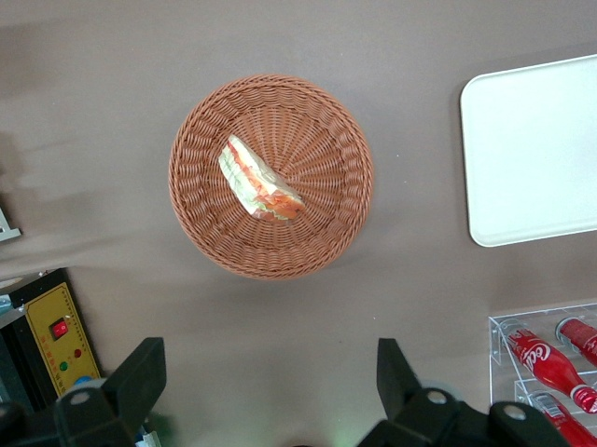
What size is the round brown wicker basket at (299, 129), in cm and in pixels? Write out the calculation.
Real size ~ 28.9 cm
Opposite edges: (270, 74), (270, 278)
Apparent size = 278 - 74 = 204 px
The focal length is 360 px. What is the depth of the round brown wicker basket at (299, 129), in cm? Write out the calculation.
Depth = focal length * real size / apparent size = 360 * 28.9 / 204 = 51.0 cm
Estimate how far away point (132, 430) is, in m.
0.120
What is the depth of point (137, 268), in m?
0.607
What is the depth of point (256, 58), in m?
0.534
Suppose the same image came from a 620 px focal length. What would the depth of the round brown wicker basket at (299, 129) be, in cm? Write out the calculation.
Depth = focal length * real size / apparent size = 620 * 28.9 / 204 = 87.8 cm
